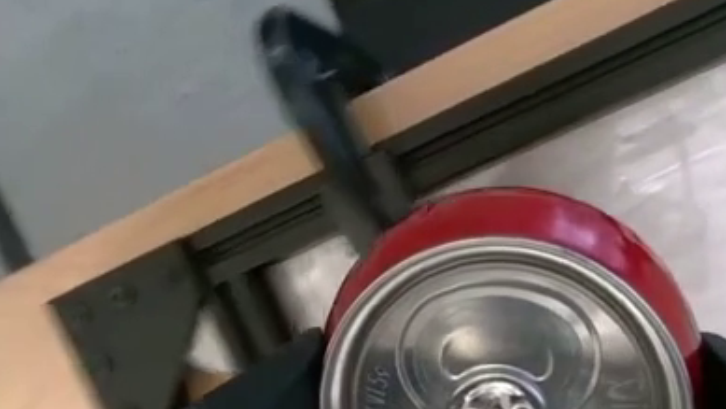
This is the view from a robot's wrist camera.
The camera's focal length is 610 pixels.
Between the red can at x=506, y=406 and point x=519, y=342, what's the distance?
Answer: 1.0 centimetres
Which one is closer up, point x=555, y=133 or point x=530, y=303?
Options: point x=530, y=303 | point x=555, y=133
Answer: point x=530, y=303
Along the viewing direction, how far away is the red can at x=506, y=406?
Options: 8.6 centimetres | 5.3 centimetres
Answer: 8.6 centimetres
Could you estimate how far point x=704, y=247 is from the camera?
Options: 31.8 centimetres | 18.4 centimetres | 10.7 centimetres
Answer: 18.4 centimetres
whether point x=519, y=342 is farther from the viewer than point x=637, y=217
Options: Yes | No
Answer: No
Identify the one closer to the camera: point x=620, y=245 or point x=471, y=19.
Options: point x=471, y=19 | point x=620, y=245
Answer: point x=620, y=245
